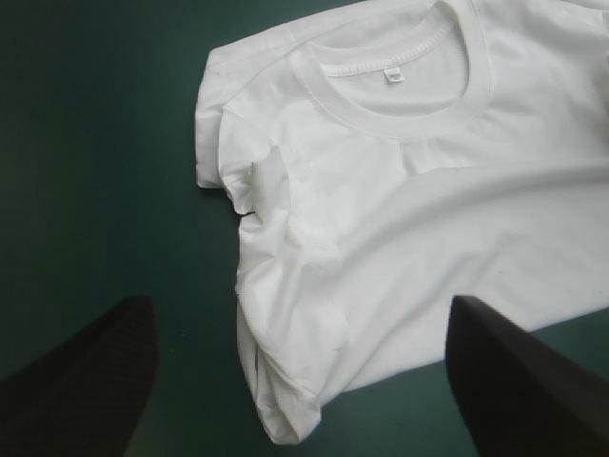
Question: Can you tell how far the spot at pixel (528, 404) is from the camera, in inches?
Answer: 3.2 in.

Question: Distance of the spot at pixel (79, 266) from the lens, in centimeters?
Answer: 37.7 cm.

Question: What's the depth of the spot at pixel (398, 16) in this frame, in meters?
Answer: 0.445 m.

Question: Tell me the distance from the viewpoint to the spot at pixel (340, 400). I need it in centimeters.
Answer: 35.7 cm.

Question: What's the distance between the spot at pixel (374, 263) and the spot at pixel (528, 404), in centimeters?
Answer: 29.8 cm.

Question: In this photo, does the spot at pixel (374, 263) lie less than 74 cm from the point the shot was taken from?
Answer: Yes.

